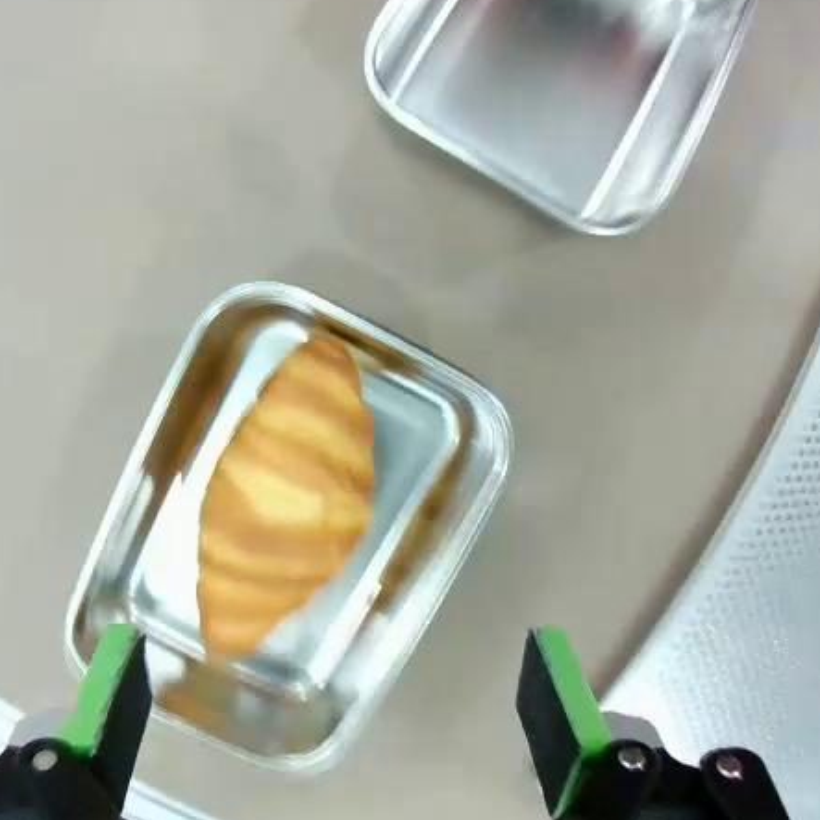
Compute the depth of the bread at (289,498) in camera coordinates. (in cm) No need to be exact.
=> It's roughly 25 centimeters from the lens.
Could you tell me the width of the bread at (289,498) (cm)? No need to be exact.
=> It's about 6 centimeters across.
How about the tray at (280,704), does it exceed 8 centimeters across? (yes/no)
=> yes
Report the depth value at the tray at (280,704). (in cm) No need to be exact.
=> That's 29 centimeters.
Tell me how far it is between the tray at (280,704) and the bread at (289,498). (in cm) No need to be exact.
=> Roughly 11 centimeters in a straight line.
